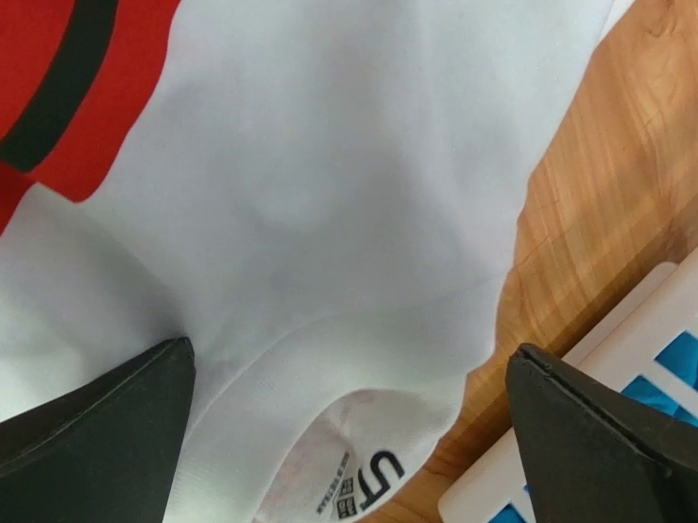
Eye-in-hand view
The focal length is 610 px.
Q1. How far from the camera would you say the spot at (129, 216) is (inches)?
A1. ~4.9 in

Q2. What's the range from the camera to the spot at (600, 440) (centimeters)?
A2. ~9.2 cm

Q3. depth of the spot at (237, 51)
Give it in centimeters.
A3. ~11.9 cm

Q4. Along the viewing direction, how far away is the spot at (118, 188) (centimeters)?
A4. ~12.1 cm

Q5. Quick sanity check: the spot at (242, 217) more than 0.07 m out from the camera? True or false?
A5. true

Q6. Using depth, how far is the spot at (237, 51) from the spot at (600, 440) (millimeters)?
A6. ~95 mm

